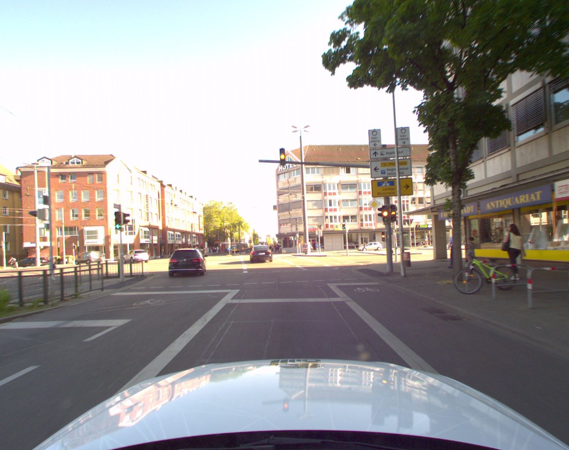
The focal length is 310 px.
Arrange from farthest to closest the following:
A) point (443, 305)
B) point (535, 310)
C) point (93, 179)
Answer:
point (93, 179) > point (443, 305) > point (535, 310)

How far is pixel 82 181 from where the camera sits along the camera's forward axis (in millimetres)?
56578

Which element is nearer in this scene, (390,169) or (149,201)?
(390,169)

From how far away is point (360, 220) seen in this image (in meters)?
59.1

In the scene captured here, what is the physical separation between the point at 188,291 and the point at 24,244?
60.4 metres

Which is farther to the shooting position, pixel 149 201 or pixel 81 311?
pixel 149 201

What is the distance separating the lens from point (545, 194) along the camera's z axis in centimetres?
1133

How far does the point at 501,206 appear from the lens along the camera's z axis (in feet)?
37.4

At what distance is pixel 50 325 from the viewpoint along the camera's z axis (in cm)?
587

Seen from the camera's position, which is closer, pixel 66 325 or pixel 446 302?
pixel 66 325

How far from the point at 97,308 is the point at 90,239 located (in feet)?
187

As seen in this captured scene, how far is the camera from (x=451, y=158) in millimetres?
9876

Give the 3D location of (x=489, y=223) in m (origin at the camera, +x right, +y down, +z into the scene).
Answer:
(10.58, -0.07, 15.71)

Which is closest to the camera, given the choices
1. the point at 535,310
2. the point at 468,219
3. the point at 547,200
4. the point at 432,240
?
the point at 535,310

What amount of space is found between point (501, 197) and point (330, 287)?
23.8 feet

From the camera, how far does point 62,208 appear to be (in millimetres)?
55988

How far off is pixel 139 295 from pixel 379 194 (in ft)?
36.4

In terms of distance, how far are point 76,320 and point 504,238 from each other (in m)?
11.7

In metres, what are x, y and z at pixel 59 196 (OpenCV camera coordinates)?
(-40.74, -5.08, 57.77)

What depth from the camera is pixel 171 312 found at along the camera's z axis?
679 centimetres

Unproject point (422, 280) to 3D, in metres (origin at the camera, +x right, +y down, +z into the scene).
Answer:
(4.78, 1.89, 10.54)

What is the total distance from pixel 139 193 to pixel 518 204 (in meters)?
63.6

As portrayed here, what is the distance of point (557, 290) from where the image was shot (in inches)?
287
